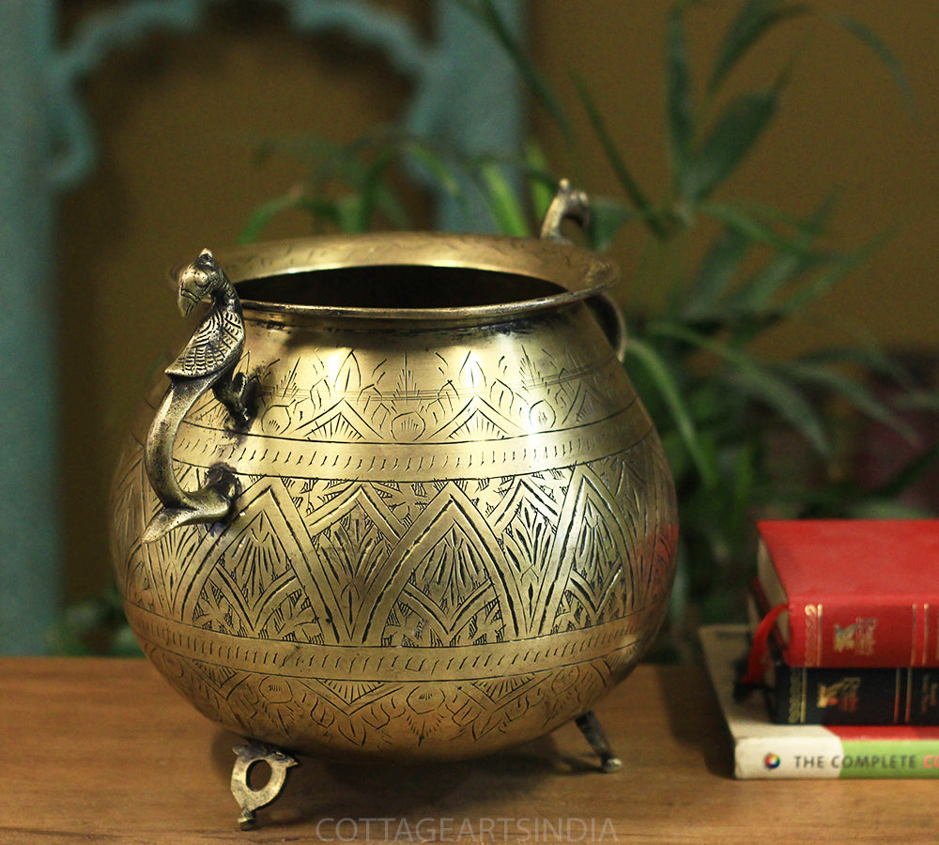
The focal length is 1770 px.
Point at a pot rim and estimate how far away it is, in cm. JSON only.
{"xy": [423, 251], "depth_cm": 84.1}
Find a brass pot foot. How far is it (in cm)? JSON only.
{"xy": [269, 788], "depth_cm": 74.3}
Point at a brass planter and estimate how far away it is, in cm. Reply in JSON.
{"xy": [399, 497], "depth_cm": 68.7}
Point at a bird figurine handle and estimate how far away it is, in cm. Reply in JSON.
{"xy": [188, 388], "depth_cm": 68.4}
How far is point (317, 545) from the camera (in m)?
0.686
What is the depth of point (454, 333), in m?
0.710
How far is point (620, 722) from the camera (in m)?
0.851
